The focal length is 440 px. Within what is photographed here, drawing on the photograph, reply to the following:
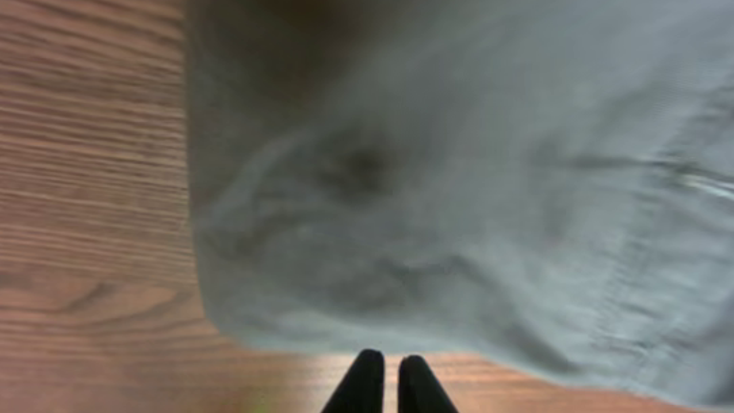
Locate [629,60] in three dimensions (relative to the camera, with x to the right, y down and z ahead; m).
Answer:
(0.074, -0.041, 0.120)

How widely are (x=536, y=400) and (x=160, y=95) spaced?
235mm

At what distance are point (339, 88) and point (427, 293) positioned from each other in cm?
8.5

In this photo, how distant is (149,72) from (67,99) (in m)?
0.03

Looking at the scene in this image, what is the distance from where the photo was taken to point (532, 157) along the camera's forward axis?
13.8cm

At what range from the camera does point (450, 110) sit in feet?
0.42

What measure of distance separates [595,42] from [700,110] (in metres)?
0.05

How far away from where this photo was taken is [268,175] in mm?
144

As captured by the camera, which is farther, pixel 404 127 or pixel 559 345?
pixel 559 345

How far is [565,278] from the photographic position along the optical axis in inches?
6.46

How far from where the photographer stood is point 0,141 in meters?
0.14

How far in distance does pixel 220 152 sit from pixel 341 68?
48 mm

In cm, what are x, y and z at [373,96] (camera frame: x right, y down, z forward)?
(0.2, -3.1, 12.7)

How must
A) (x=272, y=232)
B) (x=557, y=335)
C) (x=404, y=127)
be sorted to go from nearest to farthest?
(x=404, y=127) < (x=272, y=232) < (x=557, y=335)

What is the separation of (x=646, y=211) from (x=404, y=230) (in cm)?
8.5

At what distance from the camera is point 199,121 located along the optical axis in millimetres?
136

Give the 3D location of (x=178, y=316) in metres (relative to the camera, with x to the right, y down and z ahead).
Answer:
(-0.082, 0.048, 0.196)

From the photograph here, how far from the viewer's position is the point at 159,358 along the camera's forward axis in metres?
0.22

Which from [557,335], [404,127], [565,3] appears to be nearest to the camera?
[565,3]

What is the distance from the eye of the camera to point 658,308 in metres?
0.17

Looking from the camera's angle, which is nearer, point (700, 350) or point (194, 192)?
point (194, 192)

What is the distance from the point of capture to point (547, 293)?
16.8 centimetres
